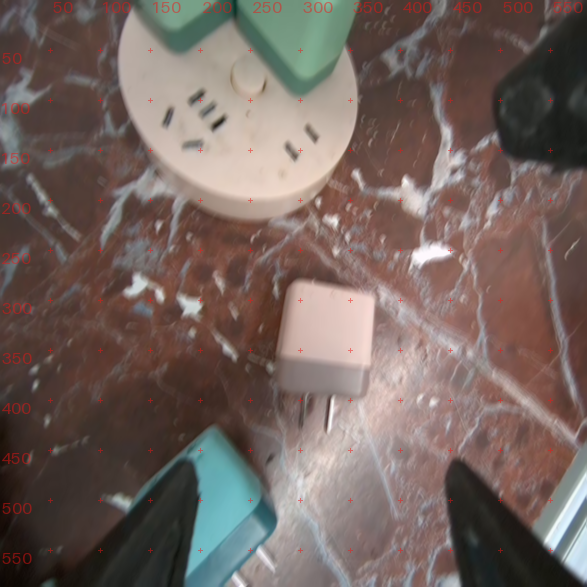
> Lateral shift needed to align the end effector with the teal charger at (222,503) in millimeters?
left by 38 mm
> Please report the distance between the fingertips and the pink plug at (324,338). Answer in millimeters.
around 60 mm
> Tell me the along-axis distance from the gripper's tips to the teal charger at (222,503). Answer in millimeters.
around 19 mm
